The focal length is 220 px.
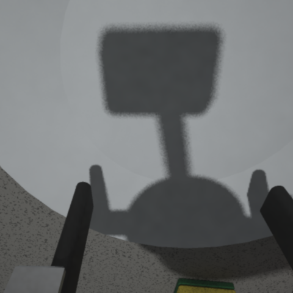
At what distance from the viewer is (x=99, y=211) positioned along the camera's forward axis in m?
0.159

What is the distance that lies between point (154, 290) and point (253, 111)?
0.734 feet

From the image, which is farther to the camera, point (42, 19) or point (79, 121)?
point (79, 121)

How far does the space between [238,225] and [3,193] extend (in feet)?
0.596

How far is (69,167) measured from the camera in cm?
14.3

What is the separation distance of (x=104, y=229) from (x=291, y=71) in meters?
0.153

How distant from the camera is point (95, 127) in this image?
13.5cm

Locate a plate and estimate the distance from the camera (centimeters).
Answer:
(151, 107), 12.8 centimeters

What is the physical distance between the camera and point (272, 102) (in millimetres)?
126

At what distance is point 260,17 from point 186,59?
3.6 centimetres

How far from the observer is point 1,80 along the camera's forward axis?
111mm

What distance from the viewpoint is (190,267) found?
0.222 metres

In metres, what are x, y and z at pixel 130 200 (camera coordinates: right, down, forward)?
(-0.011, 0.038, 0.159)

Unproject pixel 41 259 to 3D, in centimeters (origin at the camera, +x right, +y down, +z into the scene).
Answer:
(-10.7, 11.5, 22.1)

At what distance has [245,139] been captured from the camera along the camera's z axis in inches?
5.46

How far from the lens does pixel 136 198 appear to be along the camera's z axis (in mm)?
160

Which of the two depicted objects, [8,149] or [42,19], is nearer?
[42,19]
